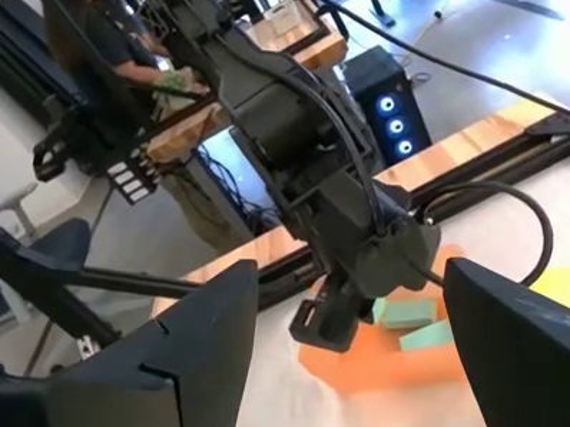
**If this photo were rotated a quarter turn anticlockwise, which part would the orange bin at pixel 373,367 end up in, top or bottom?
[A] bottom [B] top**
B

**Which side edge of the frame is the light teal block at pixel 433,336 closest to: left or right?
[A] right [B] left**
A

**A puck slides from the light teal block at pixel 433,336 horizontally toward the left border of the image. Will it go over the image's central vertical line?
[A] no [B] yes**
B

